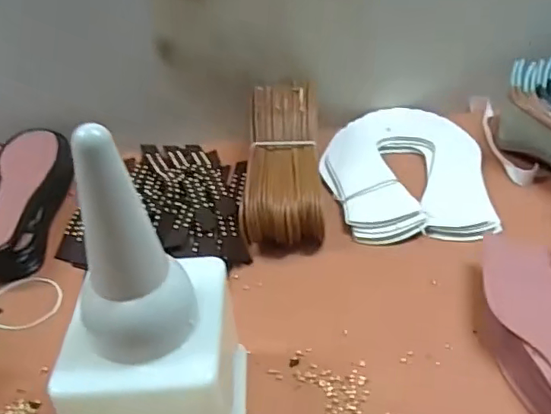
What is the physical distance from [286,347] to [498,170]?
0.34m

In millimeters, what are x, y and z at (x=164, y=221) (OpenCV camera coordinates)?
(-116, 16, 590)

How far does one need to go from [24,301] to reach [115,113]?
2.504 ft

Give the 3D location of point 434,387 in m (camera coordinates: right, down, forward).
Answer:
(0.123, 0.140, 0.426)

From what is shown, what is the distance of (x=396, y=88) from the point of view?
73.8cm

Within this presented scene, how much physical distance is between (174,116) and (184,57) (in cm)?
7.6

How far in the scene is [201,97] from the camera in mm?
716

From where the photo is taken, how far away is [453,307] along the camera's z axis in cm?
48.6

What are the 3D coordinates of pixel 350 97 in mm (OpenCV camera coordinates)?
(98, -142, 731)

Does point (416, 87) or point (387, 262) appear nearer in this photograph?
point (387, 262)

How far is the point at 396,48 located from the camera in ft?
2.35

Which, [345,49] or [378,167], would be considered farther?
[345,49]

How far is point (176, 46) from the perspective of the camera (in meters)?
0.68

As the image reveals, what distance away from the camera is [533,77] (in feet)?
2.15

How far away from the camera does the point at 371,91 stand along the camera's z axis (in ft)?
2.41

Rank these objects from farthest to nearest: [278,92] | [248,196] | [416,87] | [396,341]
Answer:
[416,87]
[278,92]
[248,196]
[396,341]

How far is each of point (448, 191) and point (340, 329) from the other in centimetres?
21.3

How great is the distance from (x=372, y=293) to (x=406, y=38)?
361 millimetres

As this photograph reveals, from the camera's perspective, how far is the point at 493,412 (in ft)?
1.32

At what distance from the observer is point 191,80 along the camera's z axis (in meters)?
0.70

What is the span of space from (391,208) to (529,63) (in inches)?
10.97

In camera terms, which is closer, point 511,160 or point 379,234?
point 379,234

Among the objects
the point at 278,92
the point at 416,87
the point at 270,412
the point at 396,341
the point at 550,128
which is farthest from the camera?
the point at 416,87
